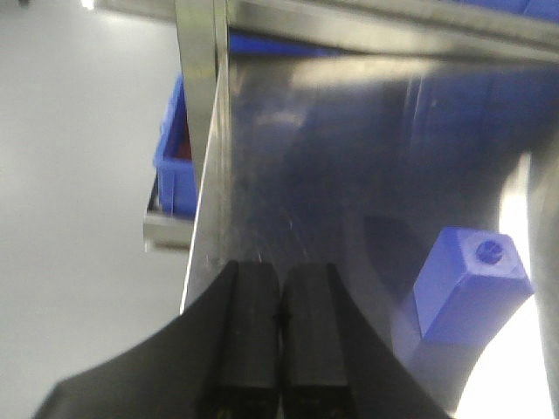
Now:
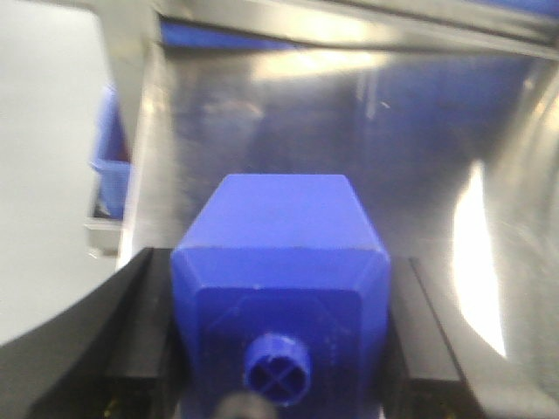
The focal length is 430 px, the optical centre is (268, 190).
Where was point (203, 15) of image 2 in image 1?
[265, 26]
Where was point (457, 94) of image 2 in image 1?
[504, 98]
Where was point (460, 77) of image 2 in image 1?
[507, 83]
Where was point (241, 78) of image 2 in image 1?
[296, 83]
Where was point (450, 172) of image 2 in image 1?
[496, 167]
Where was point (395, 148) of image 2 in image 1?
[442, 145]
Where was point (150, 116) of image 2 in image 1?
[217, 112]
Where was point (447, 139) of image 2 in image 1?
[494, 137]
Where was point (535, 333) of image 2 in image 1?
out of view
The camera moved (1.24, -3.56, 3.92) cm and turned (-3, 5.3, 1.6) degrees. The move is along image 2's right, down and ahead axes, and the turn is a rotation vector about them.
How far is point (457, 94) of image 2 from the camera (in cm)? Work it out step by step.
Match in image 1: (504, 98)
Lens distortion: small
Corrected for the turn = (504, 98) rotated by (3, -5.3, -1.6) degrees = (454, 73)
Shift in y = 73 - 94 = -21 px
Pixels from centre = 73 - 190 = -117 px
Depth = (focal length * move down - pixels from centre * move ahead) / shift = (430 * (-3.56) - (-117) * 3.92) / (-21) = (-1530.8 - (-458.64)) / (-21) = -1072.16 / (-21) = 51.1 cm
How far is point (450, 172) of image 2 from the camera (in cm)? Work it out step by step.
Match in image 1: (496, 167)
Lens distortion: small
Corrected for the turn = (496, 167) rotated by (3, -5.3, -1.6) degrees = (447, 140)
Shift in y = 140 - 172 = -32 px
Pixels from centre = 140 - 190 = -50 px
Depth = (focal length * move down - pixels from centre * move ahead) / shift = (430 * (-3.56) - (-50) * 3.92) / (-32) = (-1530.8 - (-196)) / (-32) = -1334.8 / (-32) = 41.7 cm
